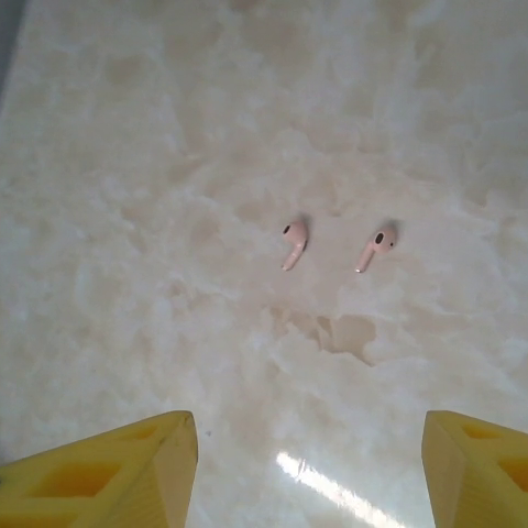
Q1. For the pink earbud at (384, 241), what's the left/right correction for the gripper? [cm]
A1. Right 4.4cm

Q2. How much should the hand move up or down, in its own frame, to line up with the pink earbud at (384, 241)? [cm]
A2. Down 2.1cm

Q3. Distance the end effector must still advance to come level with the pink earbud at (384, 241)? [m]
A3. 0.161m

